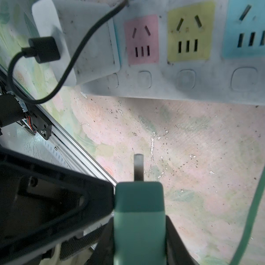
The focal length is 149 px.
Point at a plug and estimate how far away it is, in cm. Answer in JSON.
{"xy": [138, 220], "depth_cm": 7.3}
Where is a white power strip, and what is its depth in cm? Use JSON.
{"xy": [220, 84], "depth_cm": 12.0}
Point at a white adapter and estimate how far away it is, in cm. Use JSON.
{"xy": [99, 54], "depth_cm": 13.2}
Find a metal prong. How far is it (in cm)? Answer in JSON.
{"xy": [138, 167], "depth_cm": 9.3}
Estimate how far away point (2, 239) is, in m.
0.080
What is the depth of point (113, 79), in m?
0.169
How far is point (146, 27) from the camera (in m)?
0.128
